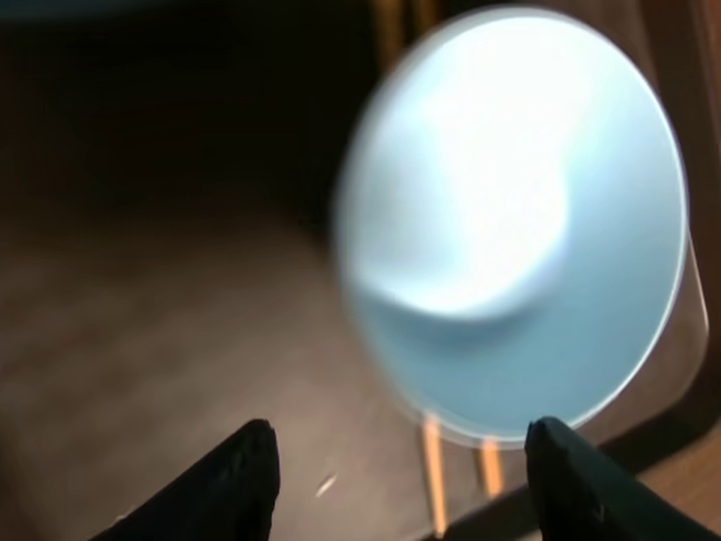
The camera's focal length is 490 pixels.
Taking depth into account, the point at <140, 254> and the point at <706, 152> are 22.4 cm apart.
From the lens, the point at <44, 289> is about 16.3 cm away.
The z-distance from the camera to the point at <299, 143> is 17.1 cm.
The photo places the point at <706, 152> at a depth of 19.3 cm.
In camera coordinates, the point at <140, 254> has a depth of 16.7 cm.
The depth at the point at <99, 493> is 17.4 cm.
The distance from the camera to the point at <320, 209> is 17.5 cm.
